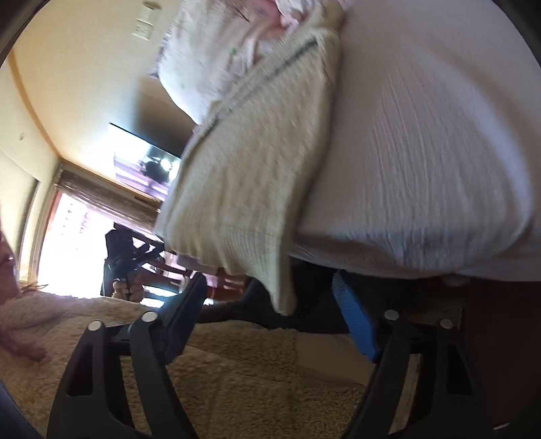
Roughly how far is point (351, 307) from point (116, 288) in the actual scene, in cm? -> 53.7 cm or so.
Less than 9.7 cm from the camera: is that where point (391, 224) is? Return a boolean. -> True
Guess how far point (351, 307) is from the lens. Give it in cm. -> 8.3 cm from the camera.
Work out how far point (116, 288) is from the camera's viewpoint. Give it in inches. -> 15.4 in from the camera.
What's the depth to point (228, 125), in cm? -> Looks like 33.8 cm.
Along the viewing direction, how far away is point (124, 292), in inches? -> 15.5 in or so.
